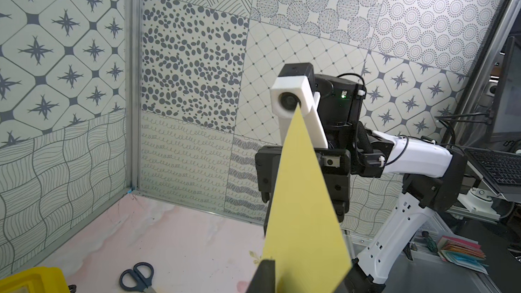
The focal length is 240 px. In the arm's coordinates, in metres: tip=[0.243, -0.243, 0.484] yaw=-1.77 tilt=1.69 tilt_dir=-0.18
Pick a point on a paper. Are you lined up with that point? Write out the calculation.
Paper: at (305, 245)
Going straight down, the gripper lands at: (295, 271)
Error right in the image: about 0.000 m
Error up in the image: about -0.005 m (as if seen from straight overhead; perspective puts the point's pixel above the landing spot)
Image right, in the arm's axes = (cos(yaw), sin(yaw)) = (cos(-1.77), sin(-1.77)) = (-0.198, -0.980)
Image up, in the arm's axes = (-sin(yaw), cos(yaw)) = (0.980, -0.198)
Move = error right * image right + error up * image up = 0.000 * (-0.198, -0.980) + (-0.005) * (0.980, -0.198) = (-0.005, 0.001) m
Target = tip + move = (0.243, -0.243) + (-0.005, 0.001) = (0.238, -0.242) m
Distance to move = sqrt((-0.005)^2 + 0.001^2) = 0.005 m
Lined up (within 0.02 m)? 0.005 < 0.02, so yes
